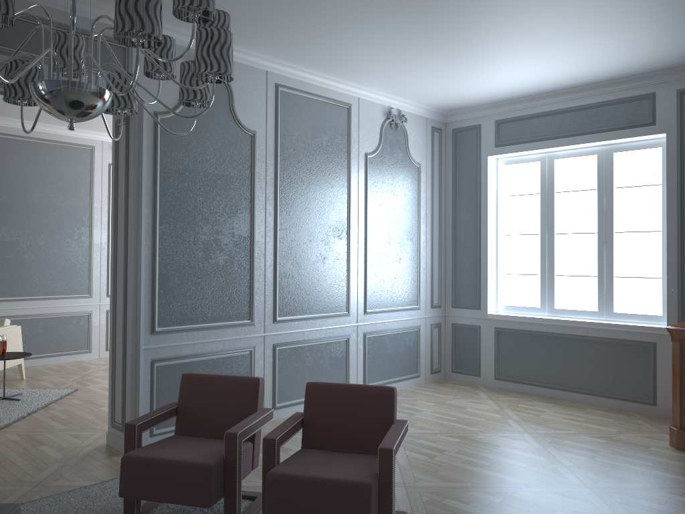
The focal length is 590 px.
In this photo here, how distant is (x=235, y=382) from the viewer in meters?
3.05

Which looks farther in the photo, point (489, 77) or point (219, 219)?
point (489, 77)

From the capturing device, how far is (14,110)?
6115 millimetres

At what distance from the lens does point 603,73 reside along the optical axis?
4778mm

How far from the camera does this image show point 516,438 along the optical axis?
4105 mm

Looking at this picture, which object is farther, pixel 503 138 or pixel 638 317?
pixel 503 138

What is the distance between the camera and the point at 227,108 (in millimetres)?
4248

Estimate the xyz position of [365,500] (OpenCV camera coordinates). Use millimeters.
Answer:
(90, 991, 2318)

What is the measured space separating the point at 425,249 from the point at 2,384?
14.1 feet

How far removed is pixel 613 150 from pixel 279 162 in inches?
115

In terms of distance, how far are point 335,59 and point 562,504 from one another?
3.32 metres

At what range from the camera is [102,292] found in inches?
286

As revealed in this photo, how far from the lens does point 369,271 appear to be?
532cm

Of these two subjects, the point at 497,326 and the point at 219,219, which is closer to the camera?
the point at 219,219

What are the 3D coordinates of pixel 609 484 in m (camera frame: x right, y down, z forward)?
(1.48, 1.32, 3.28)

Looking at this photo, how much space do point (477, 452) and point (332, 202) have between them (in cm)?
227

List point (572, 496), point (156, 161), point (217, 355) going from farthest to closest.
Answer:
point (217, 355) → point (156, 161) → point (572, 496)

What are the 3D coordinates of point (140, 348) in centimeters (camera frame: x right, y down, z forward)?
(-127, 64, 375)

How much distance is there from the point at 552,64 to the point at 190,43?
12.0 ft

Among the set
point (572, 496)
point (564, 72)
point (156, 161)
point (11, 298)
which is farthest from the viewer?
point (11, 298)

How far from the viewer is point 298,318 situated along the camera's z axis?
15.4 ft

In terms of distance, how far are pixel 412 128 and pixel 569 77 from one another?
151cm

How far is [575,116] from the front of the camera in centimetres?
523
